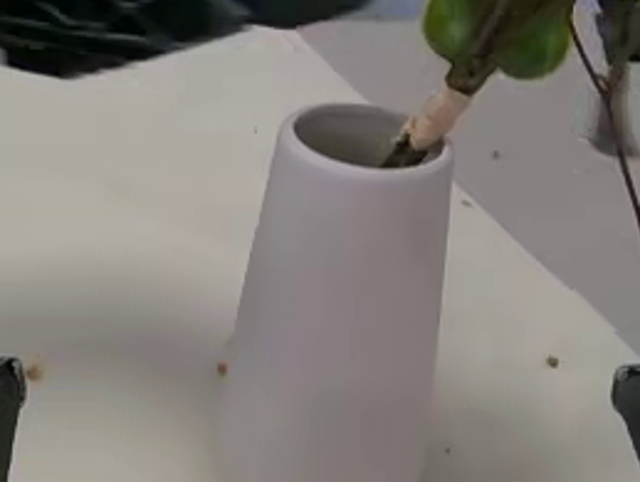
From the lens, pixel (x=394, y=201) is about 29.8 cm away.
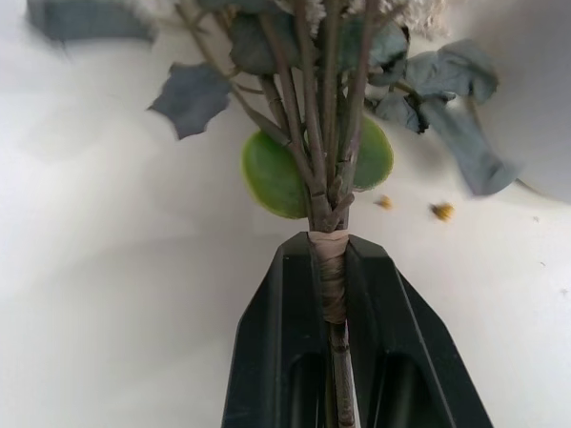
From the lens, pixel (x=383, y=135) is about 10.6 cm away.
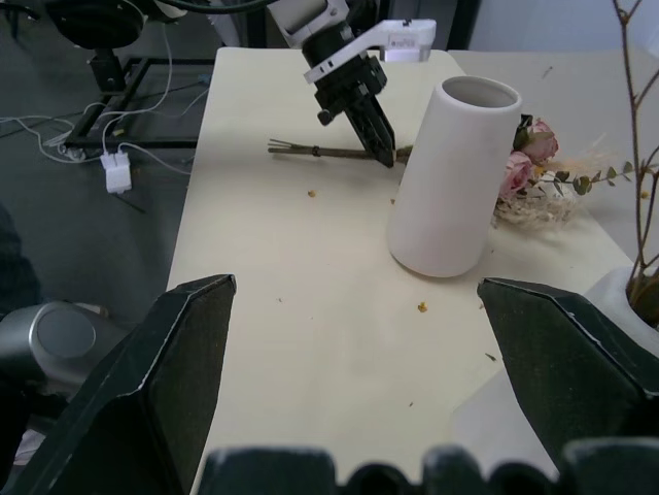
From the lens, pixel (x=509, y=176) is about 36.8 cm away.
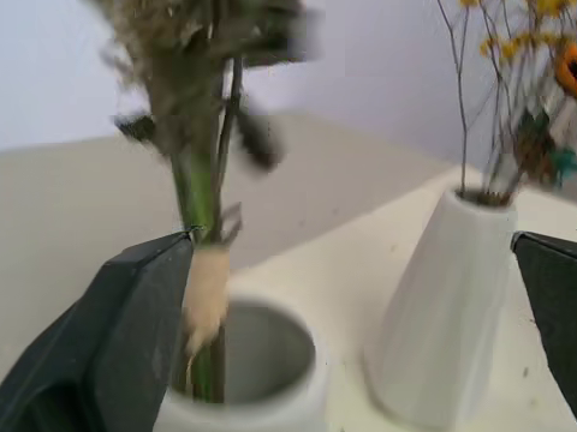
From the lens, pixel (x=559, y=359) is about 8.4 cm away.
